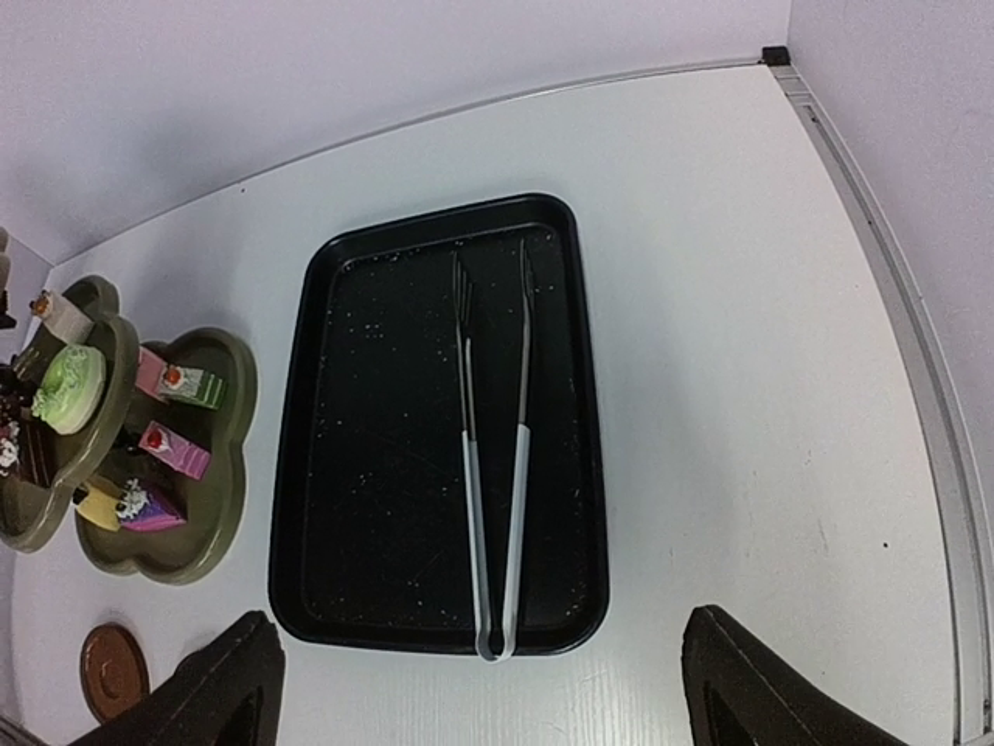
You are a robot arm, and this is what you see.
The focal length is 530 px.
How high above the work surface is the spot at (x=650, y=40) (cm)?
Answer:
Its height is 2 centimetres.
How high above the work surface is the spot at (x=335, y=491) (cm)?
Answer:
It's 0 centimetres up.
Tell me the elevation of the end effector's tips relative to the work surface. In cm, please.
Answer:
The drop is 25 centimetres.
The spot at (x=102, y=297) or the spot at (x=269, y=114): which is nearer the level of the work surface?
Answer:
The spot at (x=269, y=114) is lower.
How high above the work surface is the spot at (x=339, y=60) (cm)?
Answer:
Its height is 9 centimetres.
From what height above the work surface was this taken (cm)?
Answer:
The camera is at 35 centimetres.
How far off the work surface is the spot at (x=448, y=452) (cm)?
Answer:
It's 0 centimetres up.
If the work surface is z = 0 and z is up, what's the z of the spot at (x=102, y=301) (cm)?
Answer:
Its height is 14 centimetres.
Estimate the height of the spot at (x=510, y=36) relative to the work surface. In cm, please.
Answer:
Its height is 6 centimetres.
